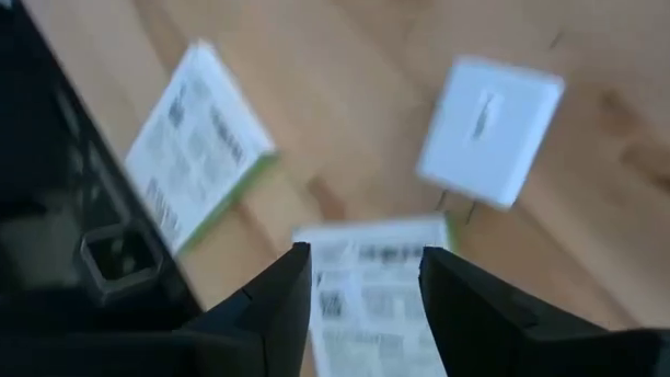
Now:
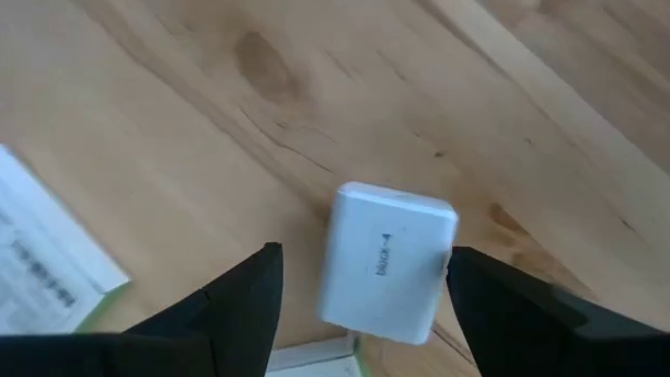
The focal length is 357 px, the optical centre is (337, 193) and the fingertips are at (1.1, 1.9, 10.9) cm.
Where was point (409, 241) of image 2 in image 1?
[508, 106]
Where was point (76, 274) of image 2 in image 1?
[244, 136]
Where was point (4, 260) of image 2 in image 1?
[204, 123]
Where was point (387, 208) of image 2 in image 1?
[490, 76]
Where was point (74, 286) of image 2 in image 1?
[242, 146]
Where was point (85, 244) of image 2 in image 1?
[252, 117]
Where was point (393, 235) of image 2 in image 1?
[493, 99]
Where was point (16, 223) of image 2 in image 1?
[213, 95]
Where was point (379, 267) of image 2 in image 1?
[476, 129]
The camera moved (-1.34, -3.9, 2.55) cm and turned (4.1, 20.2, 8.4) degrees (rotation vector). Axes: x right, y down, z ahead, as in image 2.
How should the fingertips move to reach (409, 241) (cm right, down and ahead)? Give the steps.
Same point in image 1: (508, 106)
Lens distortion: small
Corrected for the turn = (508, 106) rotated by (-4.1, -20.2, -8.4) degrees = (359, 126)
Parallax in y = 126 − 241 = -115 px
Pixels from centre = 126 − 193 = -67 px
Depth = (focal length × move down − pixels from centre × move ahead) / parallax = (357 × (-3.9) − (-67) × 2.55) / (-115) = (-1392.3 − (-170.85)) / (-115) = -1221.45 / (-115) = 10.6 cm
Right of the camera = (x − centre x) × depth / focal length = (409 − 337) × 10.6 / 357 = 2.1 cm
Down from the camera = (y − centre y) × depth / focal length = (241 − 193) × 10.6 / 357 = 1.4 cm
Offset = (right, down, depth) − fingertips = (2.1, 1.4, 10.6) − (1.1, 1.9, 10.9) = (1.0, -0.5, -0.3) cm
Would closing now pinch that exact spot? yes
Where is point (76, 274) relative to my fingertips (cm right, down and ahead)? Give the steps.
Same point in image 1: (244, 136)
Lens distortion: small
Corrected for the turn = (244, 136) rotated by (-4.1, -20.2, -8.4) degrees = (84, 181)
Parallax in y = 181 − 274 = -93 px
Pixels from centre = 181 − 193 = -12 px
Depth = (focal length × move down − pixels from centre × move ahead) / parallax = (357 × (-3.9) − (-12) × 2.55) / (-93) = (-1392.3 − (-30.6)) / (-93) = -1361.7 / (-93) = 14.6 cm
Right of the camera ≈ -10.9 cm
Down from the camera ≈ 3.3 cm
Offset = (right, down, depth) − fingertips = (-10.9, 3.3, 14.6) − (1.1, 1.9, 10.9) = (-12.0, 1.4, 3.7) cm
Would closing now pinch that exact spot? no
